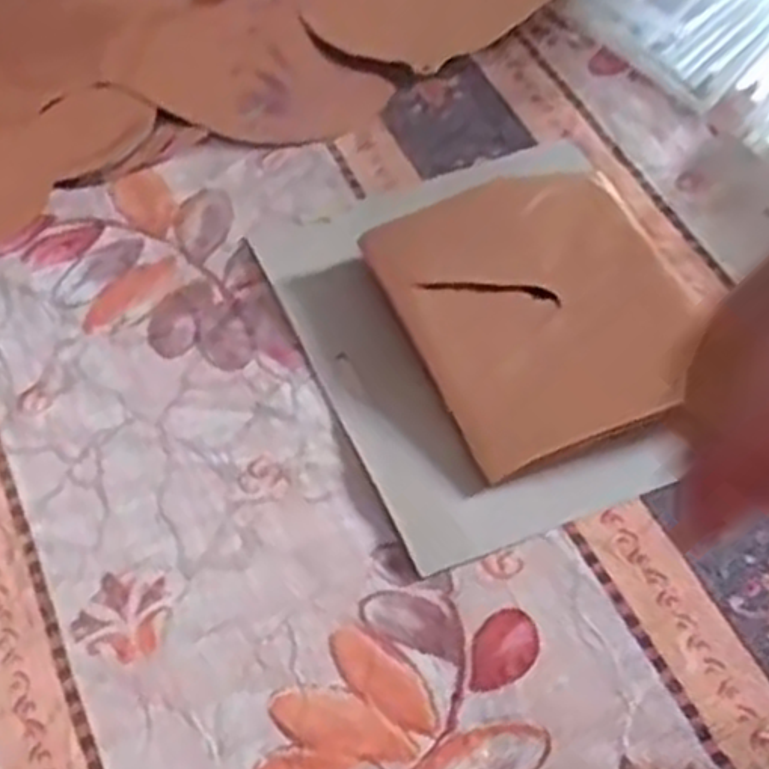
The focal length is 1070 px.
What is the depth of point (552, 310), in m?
0.446
